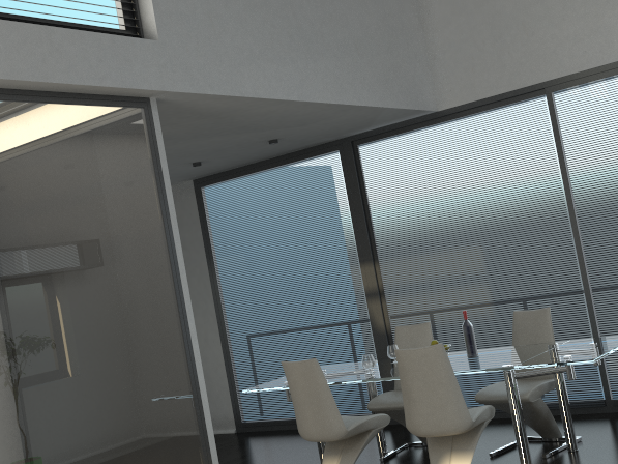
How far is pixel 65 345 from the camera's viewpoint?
4.64 metres

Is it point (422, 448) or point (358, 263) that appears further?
point (358, 263)

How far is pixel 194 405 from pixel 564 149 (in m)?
3.80

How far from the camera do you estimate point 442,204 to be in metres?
8.08

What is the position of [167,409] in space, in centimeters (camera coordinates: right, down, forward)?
(-79, 99, 512)

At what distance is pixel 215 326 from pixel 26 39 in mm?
5531

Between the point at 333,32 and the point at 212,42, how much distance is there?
1.42 meters

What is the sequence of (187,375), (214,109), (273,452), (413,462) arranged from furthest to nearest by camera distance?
1. (273,452)
2. (413,462)
3. (214,109)
4. (187,375)

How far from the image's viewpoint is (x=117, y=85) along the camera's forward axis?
5014 mm

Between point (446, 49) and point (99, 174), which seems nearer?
point (99, 174)

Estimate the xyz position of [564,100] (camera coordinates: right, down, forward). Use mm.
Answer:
(2050, -1050, 7338)

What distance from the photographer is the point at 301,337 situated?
29.8ft

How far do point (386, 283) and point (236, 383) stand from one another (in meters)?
2.20

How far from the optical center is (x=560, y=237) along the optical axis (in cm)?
747

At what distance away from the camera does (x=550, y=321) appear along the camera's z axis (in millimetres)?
6631

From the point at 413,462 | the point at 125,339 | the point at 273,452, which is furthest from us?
the point at 273,452

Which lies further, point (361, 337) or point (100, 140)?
point (361, 337)

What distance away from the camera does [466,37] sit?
307 inches

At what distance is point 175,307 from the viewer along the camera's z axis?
17.4 feet

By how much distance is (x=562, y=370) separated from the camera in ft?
18.5

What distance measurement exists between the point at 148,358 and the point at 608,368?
396 centimetres

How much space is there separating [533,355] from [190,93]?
273 cm

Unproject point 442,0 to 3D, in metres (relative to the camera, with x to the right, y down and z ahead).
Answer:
(1.15, -2.00, 7.90)
